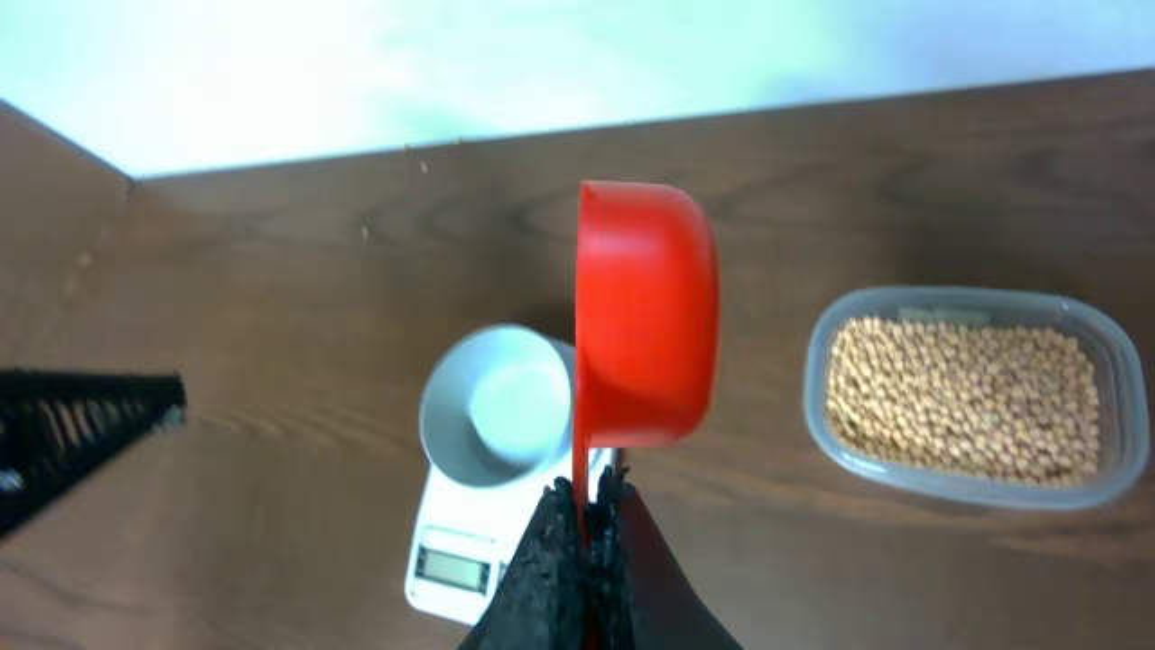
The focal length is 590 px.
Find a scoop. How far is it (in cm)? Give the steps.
Location: (646, 259)
Edge pixels: (576, 347), (715, 349)
Size in pixels = √((715 − 576)² + (349 − 347)²) = 139 px
Physical size ≈ 2.5 cm
Depth = focal length × physical size / size in pixels = 590 × 2.5 / 139 = 10.6 cm
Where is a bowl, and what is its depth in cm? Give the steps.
Location: (964, 306)
Edge pixels: (969, 503), (985, 288)
Size in pixels = √((985 − 969)² + (503 − 288)²) = 216 px
Physical size ≈ 12.4 cm
Depth = focal length × physical size / size in pixels = 590 × 12.4 / 216 = 33.9 cm
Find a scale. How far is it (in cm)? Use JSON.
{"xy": [471, 520], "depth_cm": 45.3}
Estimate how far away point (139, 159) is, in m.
0.84
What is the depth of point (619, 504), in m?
0.08
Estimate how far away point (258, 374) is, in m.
0.64
